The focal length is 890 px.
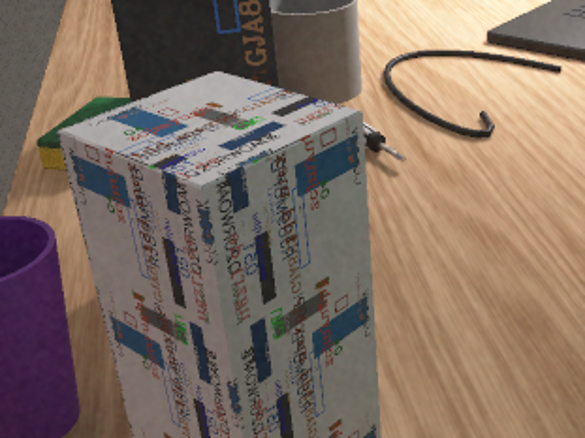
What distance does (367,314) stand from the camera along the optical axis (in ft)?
1.054

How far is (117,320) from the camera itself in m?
0.320

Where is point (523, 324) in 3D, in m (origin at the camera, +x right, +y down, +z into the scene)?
(0.130, 0.060, 0.489)

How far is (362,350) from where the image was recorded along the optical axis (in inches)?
12.80

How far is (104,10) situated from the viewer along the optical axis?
3.795 feet

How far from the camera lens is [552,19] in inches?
37.19

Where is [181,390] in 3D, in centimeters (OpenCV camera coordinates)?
(-3.8, 5.9, 30.7)

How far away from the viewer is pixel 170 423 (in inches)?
12.78

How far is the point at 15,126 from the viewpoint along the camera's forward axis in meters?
2.519

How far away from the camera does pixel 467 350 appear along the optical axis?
473 mm

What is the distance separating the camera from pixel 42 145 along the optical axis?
0.723 meters

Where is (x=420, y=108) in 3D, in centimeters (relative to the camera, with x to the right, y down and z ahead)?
(11.1, -9.6, 76.7)
